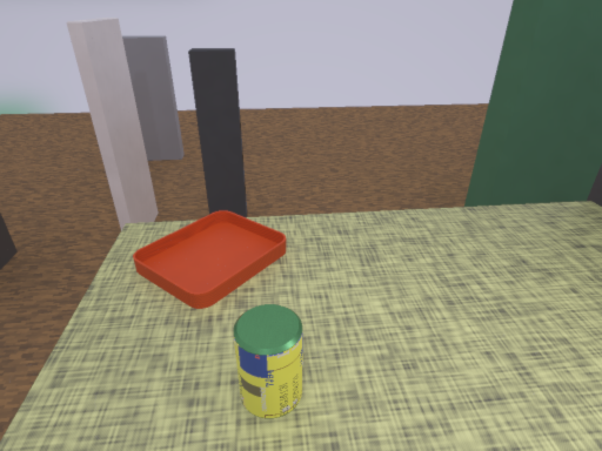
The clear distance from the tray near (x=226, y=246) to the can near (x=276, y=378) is 14.7 cm.
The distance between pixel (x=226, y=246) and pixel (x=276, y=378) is 38.0 cm.
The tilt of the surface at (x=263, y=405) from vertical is 0°.
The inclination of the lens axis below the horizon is 30°.
